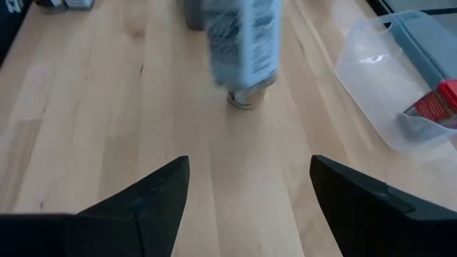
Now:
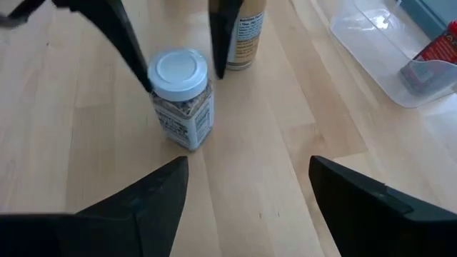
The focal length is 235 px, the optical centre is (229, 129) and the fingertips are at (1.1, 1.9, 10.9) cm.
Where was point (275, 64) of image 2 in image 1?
[281, 105]
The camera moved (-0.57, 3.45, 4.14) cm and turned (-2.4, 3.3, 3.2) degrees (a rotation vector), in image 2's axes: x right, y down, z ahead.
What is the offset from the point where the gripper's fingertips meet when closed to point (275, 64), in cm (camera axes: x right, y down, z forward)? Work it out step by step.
Same point in image 1: (281, 105)
Lens distortion: small
Without the rotation = (281, 105) rotated by (2.4, -3.3, -3.2) degrees = (266, 93)
Shift in y = 93 - 64 = 29 px
Pixels from centre = 93 - 129 = -36 px
Depth = (focal length · move down - pixels from centre · move ahead) / shift = (235 · 3.45 - (-36) · 4.14) / 29 = (810.75 - (-149.04)) / 29 = 959.79 / 29 = 33.1 cm
Right of the camera = (x - centre x) · depth / focal length = (275 - 229) · 33.1 / 235 = 6.5 cm
Down from the camera = (y - centre y) · depth / focal length = (64 - 129) · 33.1 / 235 = -9.2 cm
Offset = (right, down, depth) - fingertips = (6.5, -9.2, 33.1) - (1.1, 1.9, 10.9) = (5.4, -11.1, 22.2) cm
Is that point where the fingertips would close? no
